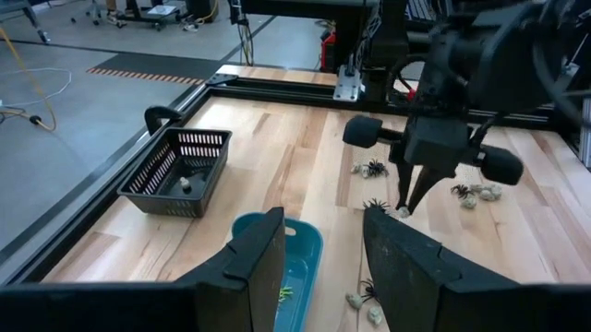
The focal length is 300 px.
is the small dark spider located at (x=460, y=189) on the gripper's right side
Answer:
Yes.
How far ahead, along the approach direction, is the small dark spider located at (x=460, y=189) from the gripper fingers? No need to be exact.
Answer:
0.32 metres.
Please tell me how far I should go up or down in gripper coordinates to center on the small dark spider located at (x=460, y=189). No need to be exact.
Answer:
Down 0.13 metres.
